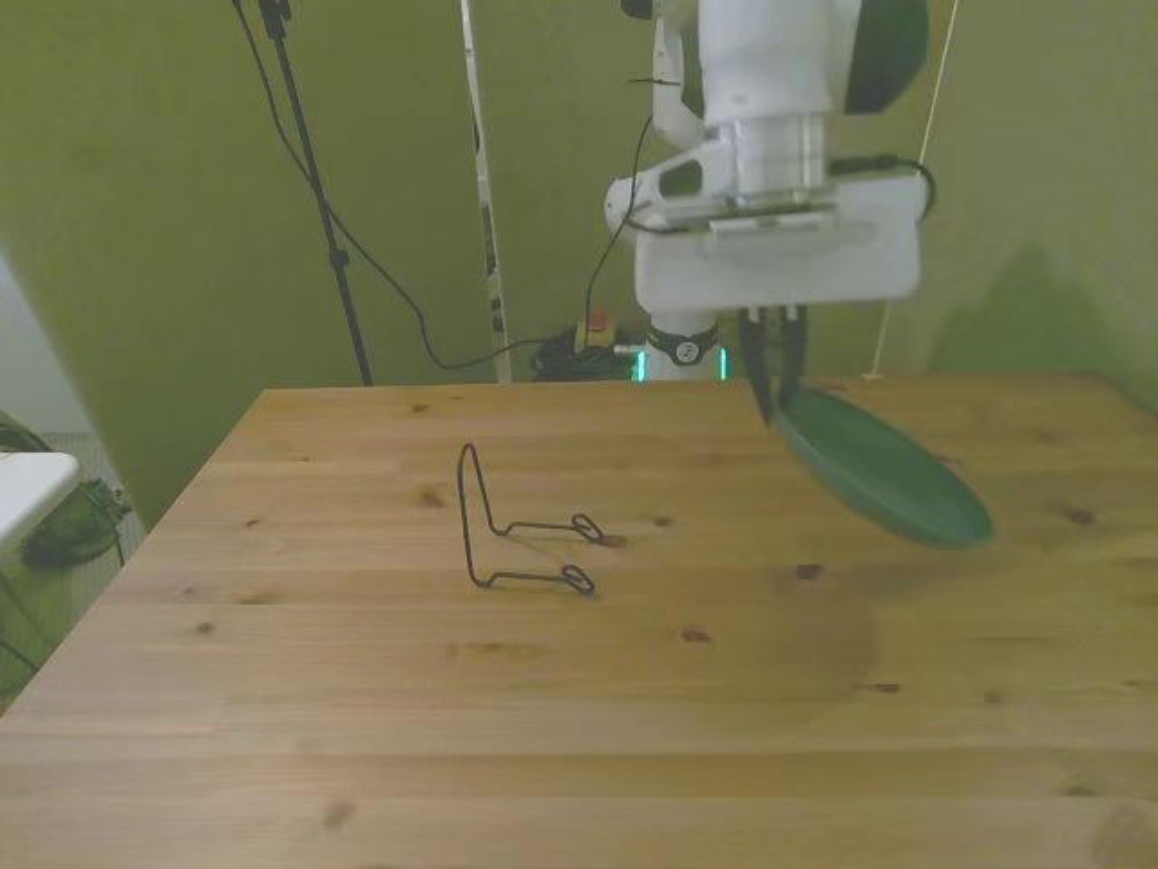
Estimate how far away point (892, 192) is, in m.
0.464
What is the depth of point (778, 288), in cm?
50.4
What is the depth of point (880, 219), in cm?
47.1
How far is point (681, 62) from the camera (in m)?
0.509
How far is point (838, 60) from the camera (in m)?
0.502
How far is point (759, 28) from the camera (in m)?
0.428
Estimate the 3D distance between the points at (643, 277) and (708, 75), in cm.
14.0
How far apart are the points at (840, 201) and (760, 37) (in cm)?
11.7
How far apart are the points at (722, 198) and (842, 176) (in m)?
0.085
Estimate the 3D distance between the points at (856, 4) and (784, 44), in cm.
11.1
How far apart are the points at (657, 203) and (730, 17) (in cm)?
11.8
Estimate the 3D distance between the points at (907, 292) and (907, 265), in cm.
1.9
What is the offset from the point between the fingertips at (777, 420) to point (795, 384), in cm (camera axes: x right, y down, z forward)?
0.7, -2.7, -2.5
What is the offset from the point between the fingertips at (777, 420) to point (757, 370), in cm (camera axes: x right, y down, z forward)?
-2.1, -3.8, -2.1
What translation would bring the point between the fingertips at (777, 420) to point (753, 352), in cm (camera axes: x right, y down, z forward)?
-2.5, -5.2, -2.6
